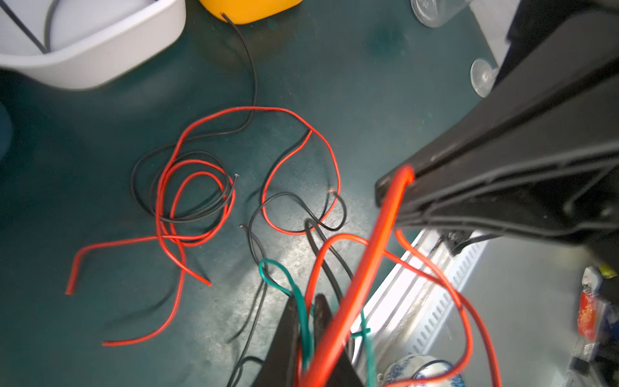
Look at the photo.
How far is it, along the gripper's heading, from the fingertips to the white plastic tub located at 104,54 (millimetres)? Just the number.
124

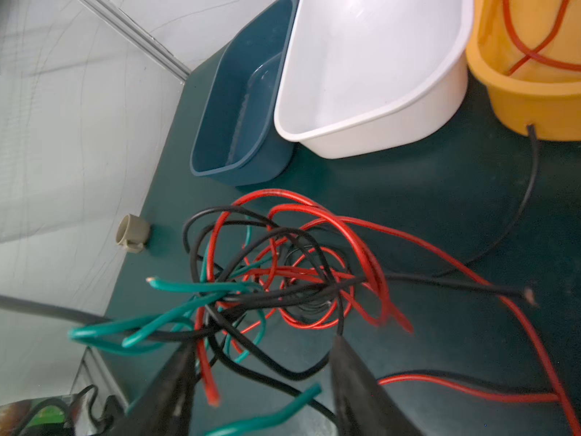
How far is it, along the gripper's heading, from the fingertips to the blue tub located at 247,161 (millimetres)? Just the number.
205

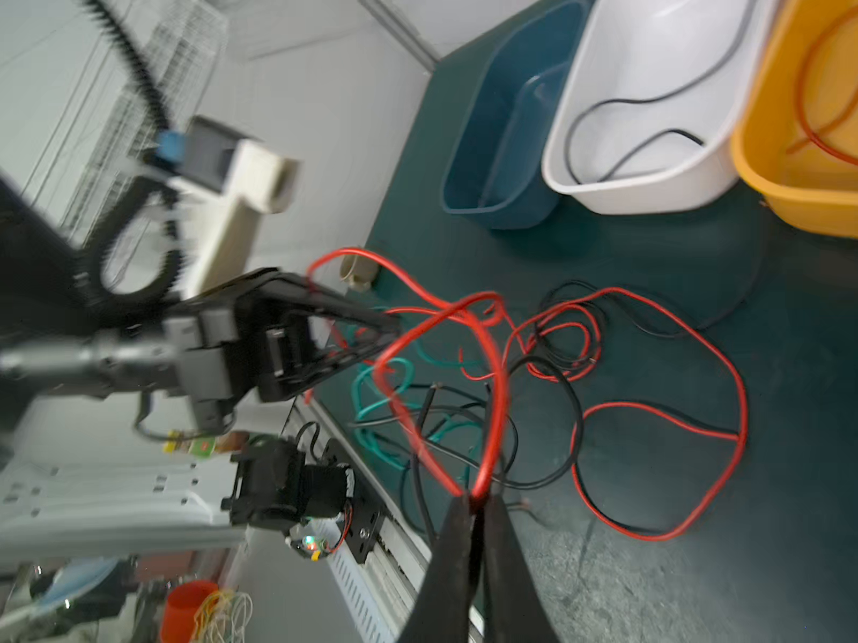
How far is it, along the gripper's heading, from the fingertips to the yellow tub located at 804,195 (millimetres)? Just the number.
134

